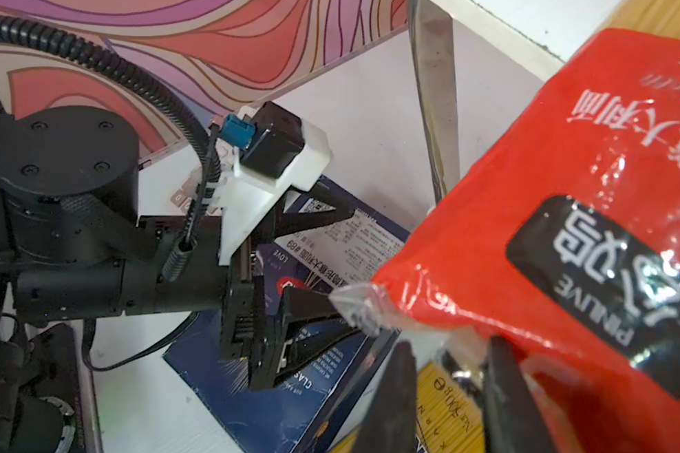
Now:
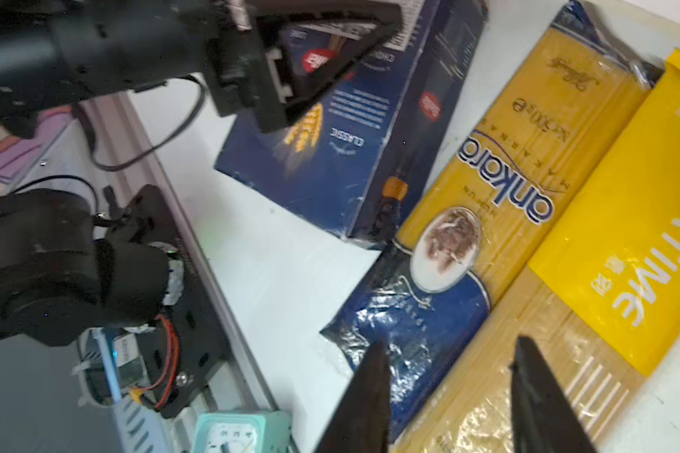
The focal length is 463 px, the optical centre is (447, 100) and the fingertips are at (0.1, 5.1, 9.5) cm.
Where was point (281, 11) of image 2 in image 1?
[307, 317]
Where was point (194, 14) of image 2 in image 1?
[241, 296]
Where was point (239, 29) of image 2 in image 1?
[270, 312]
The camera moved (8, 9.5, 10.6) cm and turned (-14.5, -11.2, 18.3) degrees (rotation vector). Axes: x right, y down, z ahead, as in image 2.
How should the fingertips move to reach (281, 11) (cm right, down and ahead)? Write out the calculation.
Match in image 1: (307, 317)
Lens distortion: small, but non-square pixels can throw off triangulation
Estimated depth ≈ 21.5 cm
Right of the camera ≈ -7.7 cm
Down from the camera ≈ -3.9 cm
From the fingertips = (right, down, depth) - fingertips = (-7.7, -3.9, 21.5) - (0.1, 5.1, 9.5) = (-7.8, -9.0, 12.0) cm
Would closing now pinch that exact spot? no
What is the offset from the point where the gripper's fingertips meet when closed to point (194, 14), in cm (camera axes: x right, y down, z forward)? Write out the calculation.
Match in image 1: (241, 296)
Lens distortion: small
Corrected for the turn = (241, 296) rotated by (14.5, 11.2, -18.3) degrees = (397, 197)
Disparity in x = 397 - 194 = 203 px
Pixels from centre = 397 - 447 = -50 px
Depth = (focal length × move right - pixels from centre × move ahead) / disparity = (463 × 8 - (-50) × 10.6) / 203 = (3704 - (-530)) / 203 = 4234 / 203 = 20.9 cm
Right of the camera ≈ -11.5 cm
Down from the camera ≈ -3.6 cm
From the fingertips = (right, down, depth) - fingertips = (-11.5, -3.6, 20.9) - (0.1, 5.1, 9.5) = (-11.6, -8.7, 11.4) cm
Would closing now pinch that exact spot? no
